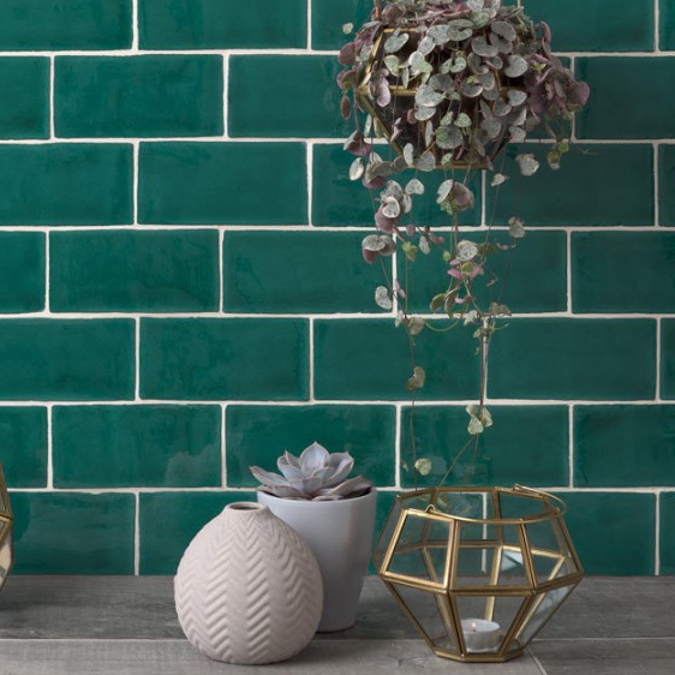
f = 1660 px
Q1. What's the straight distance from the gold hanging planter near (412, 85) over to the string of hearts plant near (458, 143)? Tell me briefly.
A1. Approximately 0.06m.

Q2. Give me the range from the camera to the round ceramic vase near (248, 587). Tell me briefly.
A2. About 1.29m.

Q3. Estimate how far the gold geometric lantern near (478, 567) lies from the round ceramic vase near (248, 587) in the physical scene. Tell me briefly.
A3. 0.18m

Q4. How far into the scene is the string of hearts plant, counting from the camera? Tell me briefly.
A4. About 1.37m from the camera.

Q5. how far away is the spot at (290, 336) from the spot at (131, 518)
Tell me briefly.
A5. Best guess: 0.22m.

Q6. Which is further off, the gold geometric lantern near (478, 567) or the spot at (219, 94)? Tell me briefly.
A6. The spot at (219, 94) is the more distant one.

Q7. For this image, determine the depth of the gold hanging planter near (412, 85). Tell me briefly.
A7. I'd say 1.38m.

